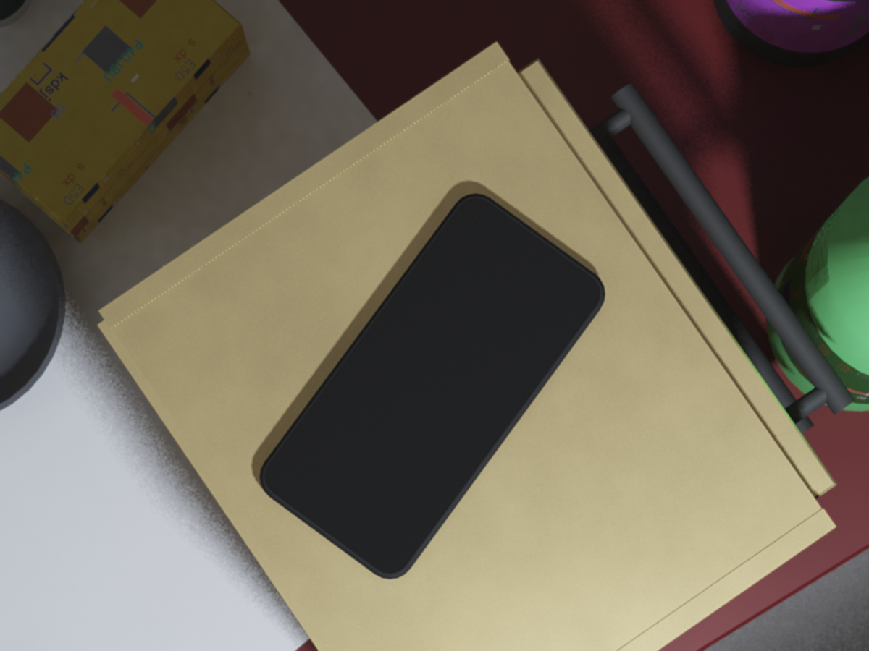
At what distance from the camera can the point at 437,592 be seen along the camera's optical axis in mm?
1220

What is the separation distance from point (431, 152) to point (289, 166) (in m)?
0.299

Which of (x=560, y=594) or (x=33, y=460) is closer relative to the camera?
(x=560, y=594)

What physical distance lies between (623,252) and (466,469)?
10.7 centimetres

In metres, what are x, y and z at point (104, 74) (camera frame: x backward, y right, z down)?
(-1.458, -0.154, -0.117)

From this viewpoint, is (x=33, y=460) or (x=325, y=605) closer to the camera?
(x=325, y=605)

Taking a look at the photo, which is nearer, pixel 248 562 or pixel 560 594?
pixel 560 594

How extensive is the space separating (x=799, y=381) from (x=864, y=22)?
0.177 meters

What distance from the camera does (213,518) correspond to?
4.956ft

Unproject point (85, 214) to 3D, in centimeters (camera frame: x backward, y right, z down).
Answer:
(-148.0, -16.6, -5.3)

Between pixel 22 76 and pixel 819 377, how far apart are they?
41.1cm

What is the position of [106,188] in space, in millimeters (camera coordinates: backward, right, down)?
(-1478, -155, -65)

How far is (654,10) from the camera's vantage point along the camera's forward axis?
5.049 feet

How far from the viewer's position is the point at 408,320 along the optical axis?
1223 mm

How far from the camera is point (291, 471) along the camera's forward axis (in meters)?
1.217

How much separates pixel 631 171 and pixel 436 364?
0.261 meters

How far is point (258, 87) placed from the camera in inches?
60.36

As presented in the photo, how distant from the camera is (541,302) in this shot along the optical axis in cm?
122.4

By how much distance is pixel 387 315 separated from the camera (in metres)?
1.223

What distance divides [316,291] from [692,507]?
0.560 feet

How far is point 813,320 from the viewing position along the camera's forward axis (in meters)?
1.365
